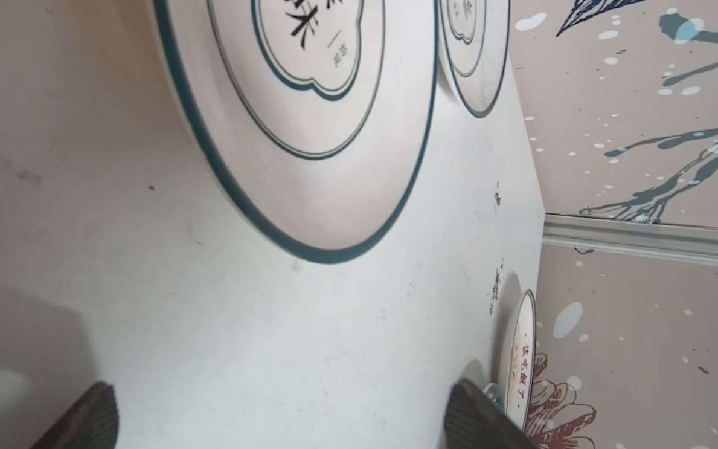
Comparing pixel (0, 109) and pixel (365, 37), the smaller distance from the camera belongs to pixel (0, 109).
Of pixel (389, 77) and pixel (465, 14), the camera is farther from pixel (465, 14).
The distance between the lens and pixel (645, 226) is 760 millimeters.
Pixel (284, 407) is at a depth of 166 millimeters.
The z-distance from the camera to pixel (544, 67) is 503 millimeters.
